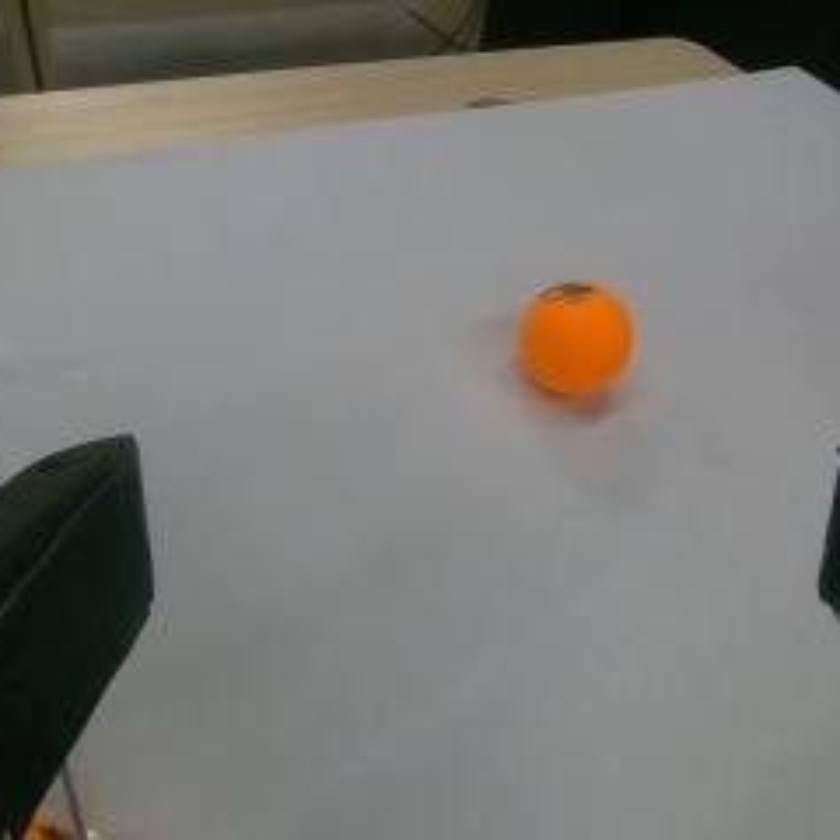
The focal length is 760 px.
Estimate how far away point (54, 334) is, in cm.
25.7
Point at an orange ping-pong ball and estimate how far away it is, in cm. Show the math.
Pixel: (575, 337)
Opposite edges: (519, 337), (631, 337)
Apparent size = 631 - 519 = 112 px
True size ≈ 3.8 cm
Distance from the camera = focal length * true size / apparent size = 760 * 3.8 / 112 = 25.8 cm
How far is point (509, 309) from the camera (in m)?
0.308
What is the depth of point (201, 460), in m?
0.234
